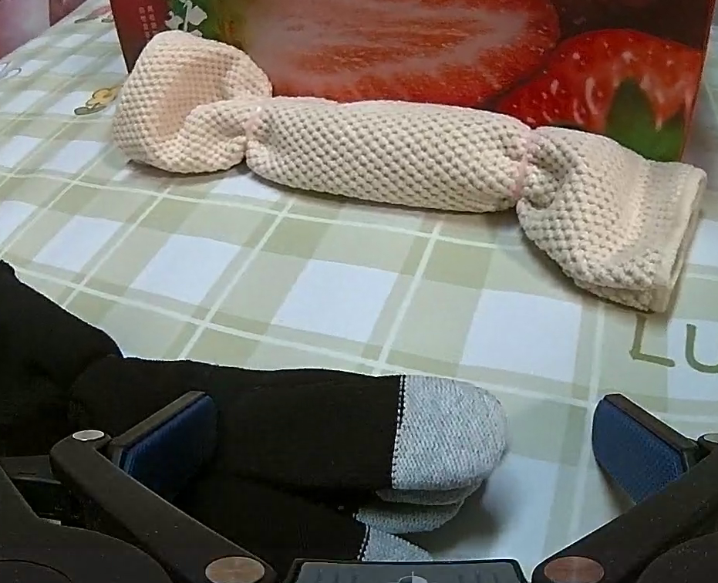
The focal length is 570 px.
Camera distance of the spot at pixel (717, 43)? Approx. 13.8 in.
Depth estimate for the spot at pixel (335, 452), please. Approx. 4.4 in.
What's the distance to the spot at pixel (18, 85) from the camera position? Approx. 16.2 in.
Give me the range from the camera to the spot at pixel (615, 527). Approx. 2.5 in.
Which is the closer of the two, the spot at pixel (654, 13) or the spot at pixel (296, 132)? The spot at pixel (654, 13).
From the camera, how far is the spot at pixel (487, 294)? Approx. 7.6 in.
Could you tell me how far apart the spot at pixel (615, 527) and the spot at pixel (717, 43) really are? Approx. 17.1 in.
